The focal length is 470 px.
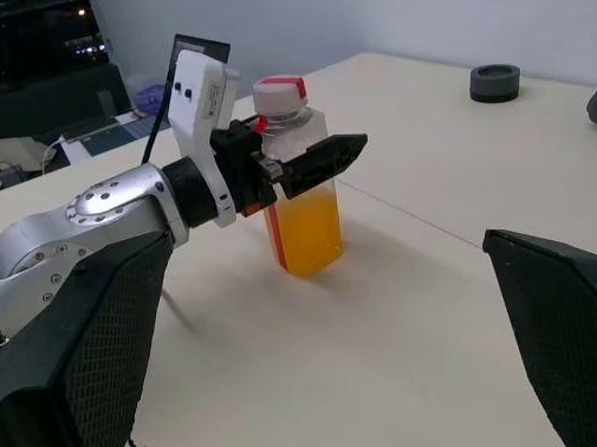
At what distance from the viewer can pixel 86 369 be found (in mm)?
62

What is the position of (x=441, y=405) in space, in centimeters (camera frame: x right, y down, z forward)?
(8.1, 10.3, 26.6)

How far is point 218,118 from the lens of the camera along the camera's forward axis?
263 millimetres

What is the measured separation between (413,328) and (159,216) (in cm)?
18.2

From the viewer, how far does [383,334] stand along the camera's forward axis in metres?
0.32

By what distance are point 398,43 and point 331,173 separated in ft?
1.89

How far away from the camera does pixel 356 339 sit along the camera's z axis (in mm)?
314

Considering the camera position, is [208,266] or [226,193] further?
[208,266]

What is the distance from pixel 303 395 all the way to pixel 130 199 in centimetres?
15.7

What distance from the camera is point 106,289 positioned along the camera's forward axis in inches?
2.73

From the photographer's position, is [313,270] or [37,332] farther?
[313,270]

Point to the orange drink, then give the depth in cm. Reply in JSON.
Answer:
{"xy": [305, 225], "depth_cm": 36.4}

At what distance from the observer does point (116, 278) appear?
0.07 m

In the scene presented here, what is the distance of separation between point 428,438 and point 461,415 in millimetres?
24

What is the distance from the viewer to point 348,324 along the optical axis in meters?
0.33

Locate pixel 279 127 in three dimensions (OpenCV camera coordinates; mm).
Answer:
(-12, -67, 316)

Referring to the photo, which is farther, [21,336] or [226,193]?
[226,193]

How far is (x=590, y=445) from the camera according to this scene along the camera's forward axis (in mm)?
72
